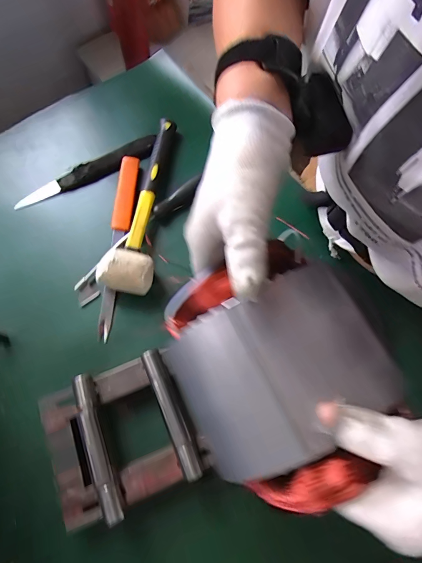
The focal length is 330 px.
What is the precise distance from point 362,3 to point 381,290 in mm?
354

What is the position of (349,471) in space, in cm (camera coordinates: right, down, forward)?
(7.9, 10.8, 19.7)

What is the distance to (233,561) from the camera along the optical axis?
0.39 metres

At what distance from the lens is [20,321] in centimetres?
44.9

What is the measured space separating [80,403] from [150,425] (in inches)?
3.63

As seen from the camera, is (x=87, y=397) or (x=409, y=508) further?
(x=87, y=397)

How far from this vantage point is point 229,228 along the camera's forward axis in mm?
195

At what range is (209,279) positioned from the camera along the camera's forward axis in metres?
0.23

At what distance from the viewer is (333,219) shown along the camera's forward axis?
15.80 inches

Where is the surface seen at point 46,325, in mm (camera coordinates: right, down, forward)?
(-236, 62, 461)

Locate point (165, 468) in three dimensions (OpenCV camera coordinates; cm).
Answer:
(-5.0, 20.2, 36.5)

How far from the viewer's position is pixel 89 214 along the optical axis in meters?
0.52

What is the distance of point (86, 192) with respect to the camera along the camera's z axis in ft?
1.65

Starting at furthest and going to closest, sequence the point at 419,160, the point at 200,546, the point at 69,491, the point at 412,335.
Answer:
1. the point at 412,335
2. the point at 200,546
3. the point at 69,491
4. the point at 419,160

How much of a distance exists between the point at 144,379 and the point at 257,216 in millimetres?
269

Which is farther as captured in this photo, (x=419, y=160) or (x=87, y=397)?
(x=87, y=397)

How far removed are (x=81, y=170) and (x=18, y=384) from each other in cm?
32.0

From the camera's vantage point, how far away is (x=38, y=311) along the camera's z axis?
465mm

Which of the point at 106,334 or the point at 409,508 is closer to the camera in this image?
the point at 409,508

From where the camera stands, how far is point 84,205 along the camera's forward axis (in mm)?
510

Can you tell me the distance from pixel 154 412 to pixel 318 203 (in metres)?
0.33

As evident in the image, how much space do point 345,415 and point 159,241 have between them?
13.99 inches

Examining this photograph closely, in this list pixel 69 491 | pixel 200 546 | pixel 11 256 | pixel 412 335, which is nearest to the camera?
pixel 69 491
